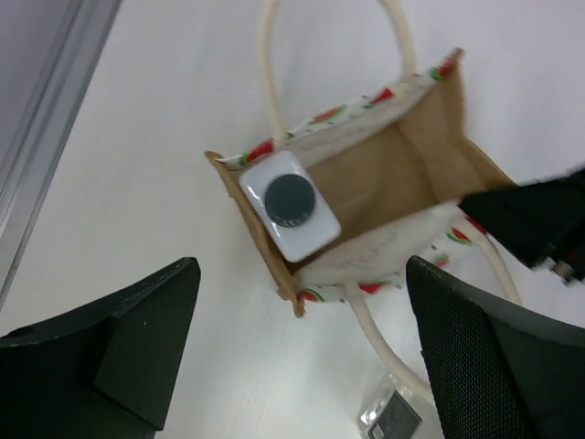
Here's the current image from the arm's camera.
camera depth of the canvas bag at x=393, y=174: 42 centimetres
camera depth of the surface at x=348, y=326: 40 centimetres
camera depth of the surface at x=145, y=51: 44 centimetres
camera depth of the surface at x=311, y=23: 45 centimetres
camera depth of the surface at x=255, y=83: 44 centimetres
camera depth of the surface at x=82, y=93: 44 centimetres
measured distance the canvas bag at x=393, y=174 to the surface at x=311, y=23: 22 centimetres
the surface at x=565, y=251 range from camera: 24 centimetres
